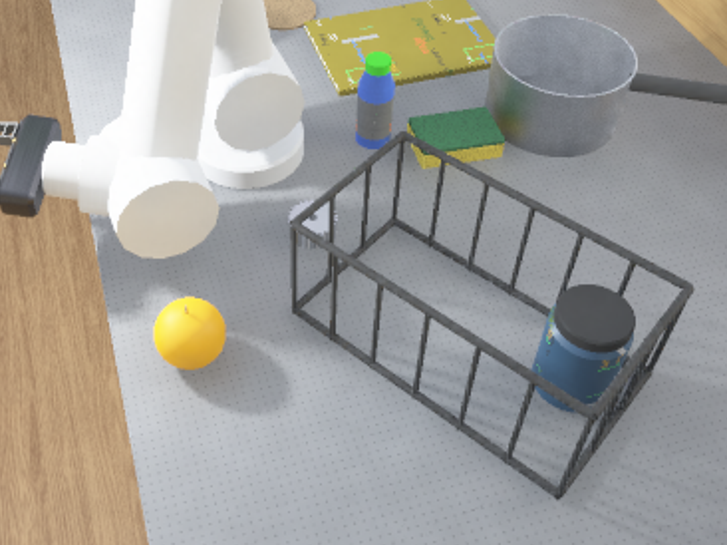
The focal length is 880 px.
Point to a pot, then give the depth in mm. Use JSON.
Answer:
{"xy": [582, 70], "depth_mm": 1181}

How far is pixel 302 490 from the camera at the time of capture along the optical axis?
0.80 metres

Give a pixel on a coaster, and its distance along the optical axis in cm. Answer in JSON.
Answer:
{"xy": [289, 10], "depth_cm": 128.4}

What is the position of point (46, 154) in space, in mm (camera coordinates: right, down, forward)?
(-322, -120, 867)

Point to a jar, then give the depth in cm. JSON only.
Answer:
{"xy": [584, 343], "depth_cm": 78.5}

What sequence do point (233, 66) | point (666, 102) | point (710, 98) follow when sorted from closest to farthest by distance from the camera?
point (233, 66) < point (710, 98) < point (666, 102)

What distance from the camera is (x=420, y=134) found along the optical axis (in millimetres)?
1075

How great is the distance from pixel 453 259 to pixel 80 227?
123.3cm

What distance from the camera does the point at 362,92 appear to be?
1.04 metres

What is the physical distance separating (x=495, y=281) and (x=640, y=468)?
23.4cm

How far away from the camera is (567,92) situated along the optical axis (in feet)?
3.88

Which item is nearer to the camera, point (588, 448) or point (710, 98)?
point (588, 448)

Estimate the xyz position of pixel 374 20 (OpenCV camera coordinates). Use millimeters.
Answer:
(16, -364, 1264)

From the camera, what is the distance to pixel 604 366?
80.3 centimetres

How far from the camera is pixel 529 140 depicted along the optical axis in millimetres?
1093

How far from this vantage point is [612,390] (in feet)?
2.35

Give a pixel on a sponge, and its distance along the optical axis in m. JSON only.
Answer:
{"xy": [457, 136], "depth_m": 1.076}

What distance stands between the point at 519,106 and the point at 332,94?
0.819 ft

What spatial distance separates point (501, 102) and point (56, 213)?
125.4 cm

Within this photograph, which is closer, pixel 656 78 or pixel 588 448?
pixel 588 448

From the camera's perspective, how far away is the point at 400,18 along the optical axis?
4.167 feet
